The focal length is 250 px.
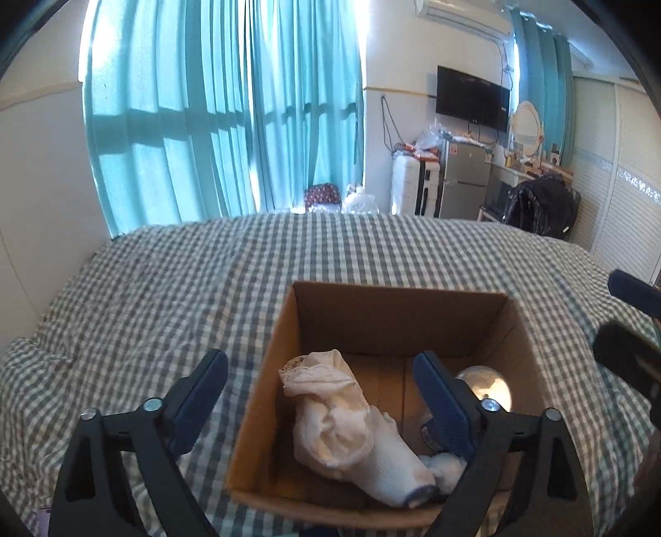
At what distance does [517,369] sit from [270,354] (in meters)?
0.210

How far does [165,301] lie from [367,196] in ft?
4.651

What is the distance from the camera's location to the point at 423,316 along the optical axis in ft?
0.748

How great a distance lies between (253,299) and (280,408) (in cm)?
18.5

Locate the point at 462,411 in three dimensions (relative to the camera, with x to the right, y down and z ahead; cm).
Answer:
(4.6, 4.2, 6.6)

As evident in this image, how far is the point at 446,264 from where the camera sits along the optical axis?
15.19 inches

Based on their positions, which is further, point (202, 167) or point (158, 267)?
point (202, 167)

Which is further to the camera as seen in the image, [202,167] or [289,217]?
[202,167]

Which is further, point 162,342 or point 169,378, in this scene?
point 162,342

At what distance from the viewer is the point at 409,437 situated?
8.16 inches

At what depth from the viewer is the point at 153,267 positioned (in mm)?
414

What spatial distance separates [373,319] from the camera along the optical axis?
0.789 ft

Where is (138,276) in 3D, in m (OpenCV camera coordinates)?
(-0.349, -0.013, 0.395)

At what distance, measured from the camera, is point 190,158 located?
988 mm

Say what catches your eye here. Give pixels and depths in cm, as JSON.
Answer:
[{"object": "cardboard box", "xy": [396, 295], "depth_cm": 21.7}, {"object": "checked bedspread", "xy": [165, 289], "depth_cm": 37.3}]

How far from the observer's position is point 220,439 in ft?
0.643

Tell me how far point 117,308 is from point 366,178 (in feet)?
6.546

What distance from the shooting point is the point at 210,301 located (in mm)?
331
